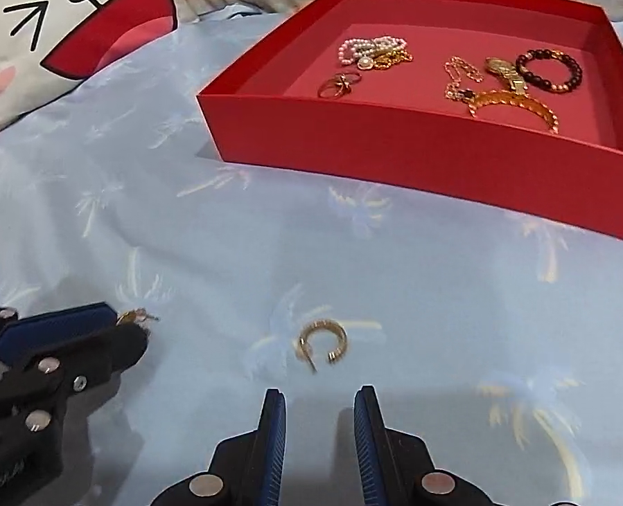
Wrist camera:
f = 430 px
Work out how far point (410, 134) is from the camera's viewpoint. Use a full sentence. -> Measured from the camera, point (410, 134) is 18.8 centimetres away.
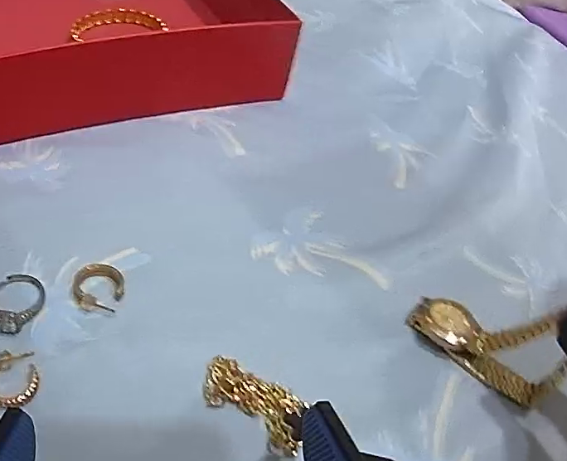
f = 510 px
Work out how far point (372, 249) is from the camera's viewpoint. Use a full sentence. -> Measured from the camera, point (372, 249) is 20.4 centimetres away.
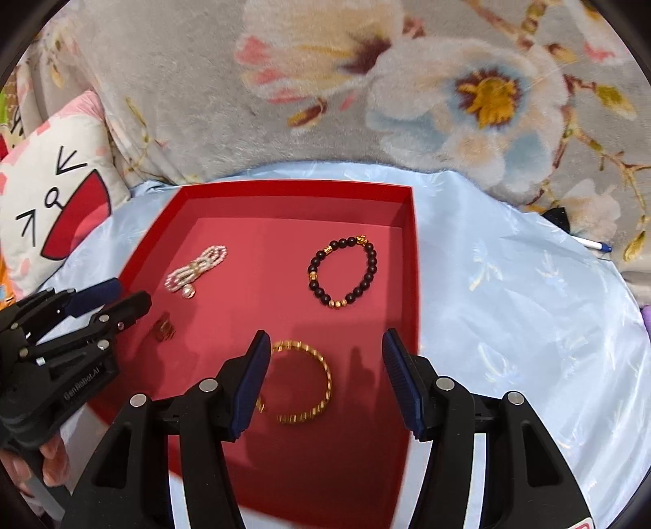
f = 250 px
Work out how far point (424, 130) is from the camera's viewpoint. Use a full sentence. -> Measured from the camera, point (424, 130) is 22.2 centimetres away.
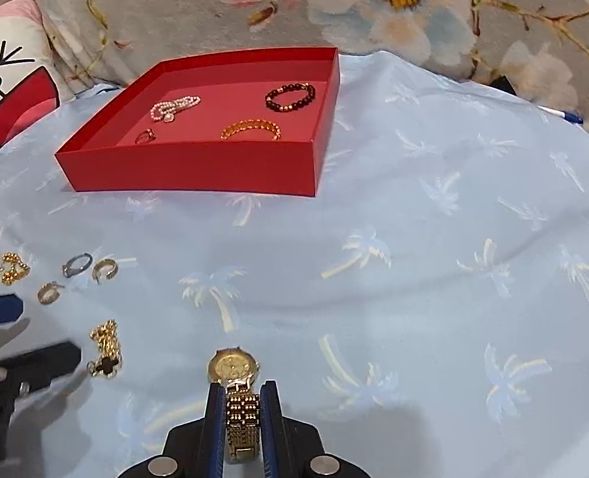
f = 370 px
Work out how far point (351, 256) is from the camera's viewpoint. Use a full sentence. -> Measured from the camera, point (351, 256) is 22.9 centimetres away.
